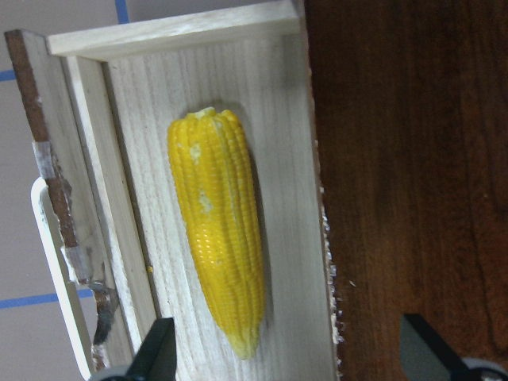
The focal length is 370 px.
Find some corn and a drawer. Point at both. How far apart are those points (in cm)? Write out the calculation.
Corn: pixel (218, 254), depth: about 23.5 cm
Drawer: pixel (143, 159), depth: about 26.5 cm
Gap in the image plane: about 8.5 cm
Depth gap = 26.5 - 23.5 = 3.0 cm
Distance = sqrt(gap in the image plane^2 + depth gap^2) = sqrt(8.5^2 + 3.0^2) = 9.0 cm
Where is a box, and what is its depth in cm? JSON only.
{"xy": [413, 159], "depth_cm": 18.6}
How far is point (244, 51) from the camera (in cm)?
25.1
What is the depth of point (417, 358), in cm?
12.9
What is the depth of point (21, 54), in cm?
18.1
